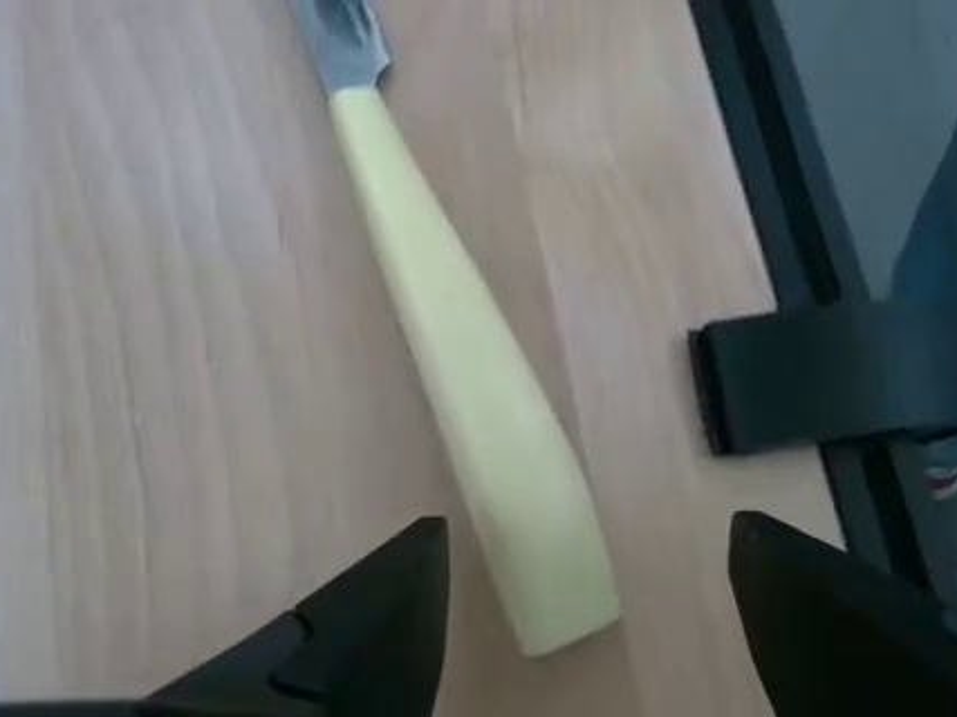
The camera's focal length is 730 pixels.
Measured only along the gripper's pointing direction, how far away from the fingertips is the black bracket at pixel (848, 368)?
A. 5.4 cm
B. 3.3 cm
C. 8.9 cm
B
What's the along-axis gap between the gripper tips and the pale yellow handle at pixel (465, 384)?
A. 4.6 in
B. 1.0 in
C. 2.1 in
B
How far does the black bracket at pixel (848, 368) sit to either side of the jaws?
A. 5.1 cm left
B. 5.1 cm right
B
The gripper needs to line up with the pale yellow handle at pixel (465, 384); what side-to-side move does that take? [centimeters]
1.9 cm left
